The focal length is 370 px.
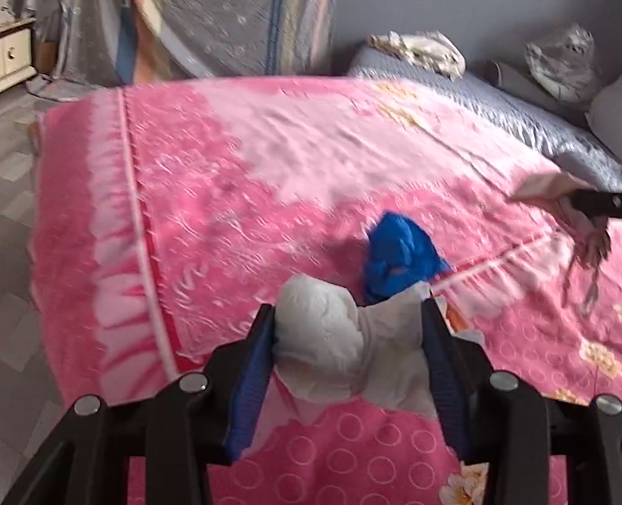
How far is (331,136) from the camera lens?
17.58 inches

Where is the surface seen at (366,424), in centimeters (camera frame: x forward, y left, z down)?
(17.9, -2.7, 9.1)

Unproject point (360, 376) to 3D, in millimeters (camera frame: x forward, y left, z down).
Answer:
(109, -15, 38)

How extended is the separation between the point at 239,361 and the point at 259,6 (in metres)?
1.87

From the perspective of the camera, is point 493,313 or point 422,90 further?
point 422,90

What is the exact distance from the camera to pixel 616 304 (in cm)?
27.3

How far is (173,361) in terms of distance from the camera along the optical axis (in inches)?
7.42

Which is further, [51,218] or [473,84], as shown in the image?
[473,84]

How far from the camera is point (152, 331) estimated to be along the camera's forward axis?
0.20 metres

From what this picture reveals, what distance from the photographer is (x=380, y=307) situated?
0.12m

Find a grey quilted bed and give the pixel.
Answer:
(527, 113)

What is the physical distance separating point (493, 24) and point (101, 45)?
93.88 inches

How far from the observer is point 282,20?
5.045 ft

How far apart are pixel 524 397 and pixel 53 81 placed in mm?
2678

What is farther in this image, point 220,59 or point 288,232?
point 220,59

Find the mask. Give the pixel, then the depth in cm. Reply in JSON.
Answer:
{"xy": [545, 185], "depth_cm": 21.8}

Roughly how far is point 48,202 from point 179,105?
0.22 metres

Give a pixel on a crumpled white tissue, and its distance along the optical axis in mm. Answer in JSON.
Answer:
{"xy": [341, 341], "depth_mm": 109}

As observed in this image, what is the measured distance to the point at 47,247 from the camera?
0.26 m

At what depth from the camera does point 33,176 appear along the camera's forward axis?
0.40m

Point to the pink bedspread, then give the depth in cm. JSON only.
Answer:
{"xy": [227, 185], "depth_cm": 32.4}
